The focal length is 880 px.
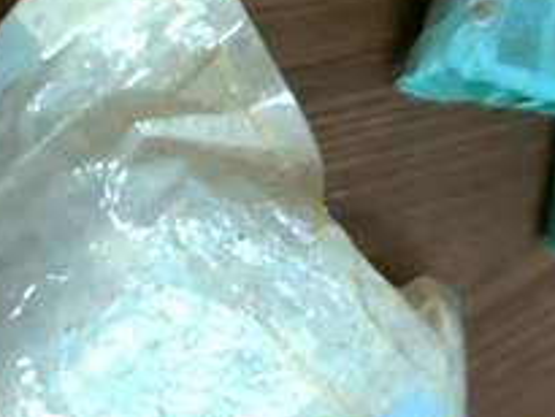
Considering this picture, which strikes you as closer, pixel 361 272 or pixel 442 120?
pixel 361 272

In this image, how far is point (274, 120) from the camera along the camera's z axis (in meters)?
0.22

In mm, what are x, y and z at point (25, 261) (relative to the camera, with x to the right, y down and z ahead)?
(-56, 12, 192)

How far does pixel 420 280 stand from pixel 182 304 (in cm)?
11.0

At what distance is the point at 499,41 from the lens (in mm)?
272

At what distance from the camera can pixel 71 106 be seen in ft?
0.63

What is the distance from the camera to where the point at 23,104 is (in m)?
0.19

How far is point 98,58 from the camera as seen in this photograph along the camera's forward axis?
0.634 feet

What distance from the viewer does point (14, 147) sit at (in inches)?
7.46

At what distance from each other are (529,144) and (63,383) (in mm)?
196

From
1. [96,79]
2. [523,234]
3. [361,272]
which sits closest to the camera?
[96,79]

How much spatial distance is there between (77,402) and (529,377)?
216mm

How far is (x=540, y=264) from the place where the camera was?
0.35m

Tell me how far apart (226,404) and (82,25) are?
100 millimetres

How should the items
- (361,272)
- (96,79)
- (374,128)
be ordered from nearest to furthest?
(96,79), (361,272), (374,128)

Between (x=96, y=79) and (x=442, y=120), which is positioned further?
(x=442, y=120)

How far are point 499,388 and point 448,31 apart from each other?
6.08 inches

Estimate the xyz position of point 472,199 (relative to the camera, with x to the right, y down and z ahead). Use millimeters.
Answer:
(65, -4, 318)

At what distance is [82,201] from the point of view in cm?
19.3

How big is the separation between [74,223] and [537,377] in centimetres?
23.5

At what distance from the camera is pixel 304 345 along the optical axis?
22.8cm

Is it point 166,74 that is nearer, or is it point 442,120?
point 166,74

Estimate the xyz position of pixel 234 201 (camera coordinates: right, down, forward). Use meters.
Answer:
(-0.011, -0.002, 0.207)
